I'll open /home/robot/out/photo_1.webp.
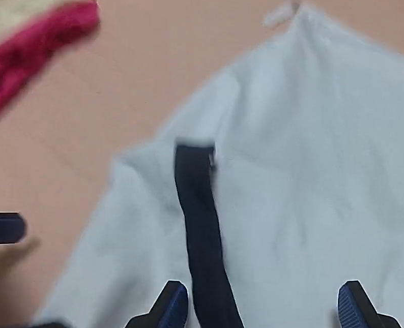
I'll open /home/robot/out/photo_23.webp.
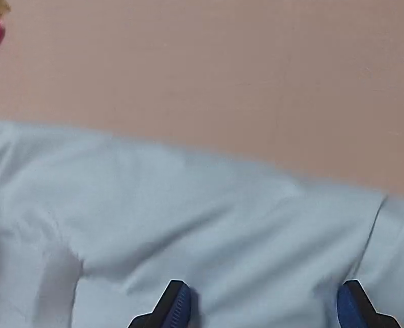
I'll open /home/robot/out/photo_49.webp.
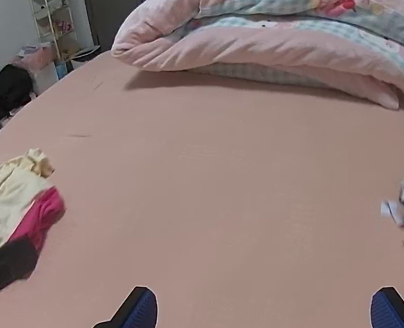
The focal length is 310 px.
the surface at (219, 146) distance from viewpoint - 632 millimeters.
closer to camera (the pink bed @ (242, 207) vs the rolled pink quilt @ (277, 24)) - The pink bed.
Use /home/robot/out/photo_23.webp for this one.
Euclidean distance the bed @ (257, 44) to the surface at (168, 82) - 74 millimeters.
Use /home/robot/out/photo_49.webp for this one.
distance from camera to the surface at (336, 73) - 714 millimeters.
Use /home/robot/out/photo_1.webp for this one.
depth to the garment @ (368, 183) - 177 millimeters.
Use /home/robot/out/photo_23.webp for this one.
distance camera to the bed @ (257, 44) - 230 millimeters.
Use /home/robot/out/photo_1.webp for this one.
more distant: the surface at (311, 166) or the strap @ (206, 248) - The surface at (311, 166).
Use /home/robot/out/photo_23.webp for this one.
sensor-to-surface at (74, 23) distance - 335 millimeters.
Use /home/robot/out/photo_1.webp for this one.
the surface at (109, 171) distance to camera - 206 millimeters.
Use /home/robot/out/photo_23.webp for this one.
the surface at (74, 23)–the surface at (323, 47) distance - 289 millimeters.
